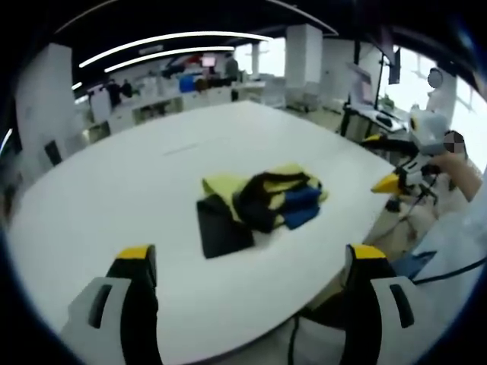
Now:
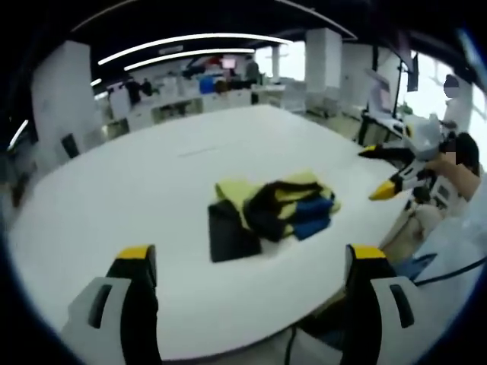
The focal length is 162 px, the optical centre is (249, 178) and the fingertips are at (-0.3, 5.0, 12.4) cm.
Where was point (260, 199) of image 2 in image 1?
[249, 190]
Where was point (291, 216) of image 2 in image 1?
[281, 206]
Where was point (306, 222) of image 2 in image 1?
[295, 211]
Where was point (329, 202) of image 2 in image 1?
[317, 191]
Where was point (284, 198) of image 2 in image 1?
[272, 189]
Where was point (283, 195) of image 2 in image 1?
[271, 185]
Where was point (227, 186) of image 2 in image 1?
[214, 181]
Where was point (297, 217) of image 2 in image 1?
[287, 207]
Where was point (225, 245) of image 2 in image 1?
[216, 241]
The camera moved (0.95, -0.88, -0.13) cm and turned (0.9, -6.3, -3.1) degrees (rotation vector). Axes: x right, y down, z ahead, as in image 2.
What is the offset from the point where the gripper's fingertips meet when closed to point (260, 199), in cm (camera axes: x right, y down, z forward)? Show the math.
Match in image 1: (249, 190)
Lens distortion: small
Without the rotation = (249, 190) rotated by (-0.9, 6.3, 3.1) degrees = (266, 193)
Parallax in x = 266 - 260 = 6 px, too small to triangulate
Estimated depth ≈ 25.8 cm
Right of the camera ≈ 1.7 cm
Down from the camera ≈ 3.2 cm
Offset = (right, down, depth) - fingertips = (1.7, 3.2, 25.8) - (-0.3, 5.0, 12.4) = (2.0, -1.8, 13.4) cm
Would closing now pinch that exact spot? no
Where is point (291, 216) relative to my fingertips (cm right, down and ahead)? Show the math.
Match in image 1: (281, 206)
Lens distortion: small
Without the rotation = (281, 206) rotated by (-0.9, 6.3, 3.1) degrees = (298, 212)
Parallax in x = 298 - 291 = 7 px, too small to triangulate
Estimated depth ≈ 30.0 cm
Right of the camera ≈ 8.2 cm
Down from the camera ≈ 7.3 cm
Offset = (right, down, depth) - fingertips = (8.2, 7.3, 30.0) - (-0.3, 5.0, 12.4) = (8.5, 2.3, 17.6) cm
Would closing now pinch that exact spot? no
